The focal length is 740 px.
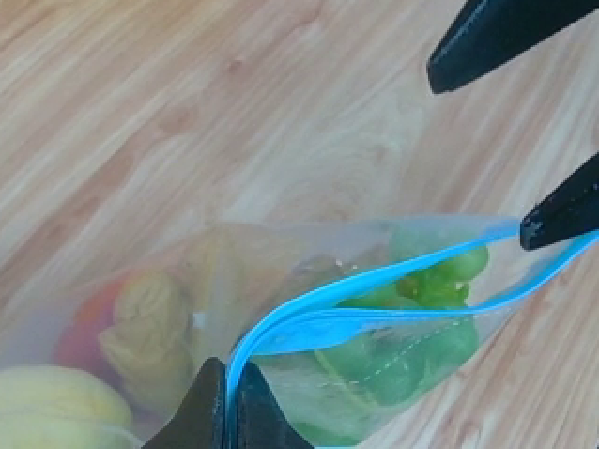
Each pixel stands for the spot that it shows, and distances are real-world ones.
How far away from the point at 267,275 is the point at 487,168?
0.145m

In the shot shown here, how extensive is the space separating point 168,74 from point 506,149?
0.190m

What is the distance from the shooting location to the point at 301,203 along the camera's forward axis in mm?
371

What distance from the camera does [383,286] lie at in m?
0.165

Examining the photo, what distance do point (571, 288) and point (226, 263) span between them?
0.182 meters

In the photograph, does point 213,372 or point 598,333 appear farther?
point 598,333

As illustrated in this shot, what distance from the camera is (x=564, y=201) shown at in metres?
0.149

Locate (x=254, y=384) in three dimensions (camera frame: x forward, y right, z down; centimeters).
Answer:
(13.3, -0.8, 2.9)

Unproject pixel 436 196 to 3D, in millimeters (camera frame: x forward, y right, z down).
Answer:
(394, 71, -14)

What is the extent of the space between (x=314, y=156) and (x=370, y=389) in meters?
0.215

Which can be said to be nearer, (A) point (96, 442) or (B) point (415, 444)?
(A) point (96, 442)

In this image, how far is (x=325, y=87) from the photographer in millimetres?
408

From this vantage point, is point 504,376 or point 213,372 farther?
point 504,376

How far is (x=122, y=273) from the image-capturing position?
32.5 centimetres

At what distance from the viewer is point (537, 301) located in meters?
0.382

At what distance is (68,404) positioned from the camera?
20.4 centimetres

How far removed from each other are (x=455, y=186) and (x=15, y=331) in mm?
235

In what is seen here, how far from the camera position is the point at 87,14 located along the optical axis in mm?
389

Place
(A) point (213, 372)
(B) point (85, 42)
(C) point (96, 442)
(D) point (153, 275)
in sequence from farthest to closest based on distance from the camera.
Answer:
1. (B) point (85, 42)
2. (D) point (153, 275)
3. (C) point (96, 442)
4. (A) point (213, 372)

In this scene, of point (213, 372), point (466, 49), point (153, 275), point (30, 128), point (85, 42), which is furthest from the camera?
point (85, 42)

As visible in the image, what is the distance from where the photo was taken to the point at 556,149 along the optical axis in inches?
16.97

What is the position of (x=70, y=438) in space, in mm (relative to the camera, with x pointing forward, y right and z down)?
(197, -64, 60)

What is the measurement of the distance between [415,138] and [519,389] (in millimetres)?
143
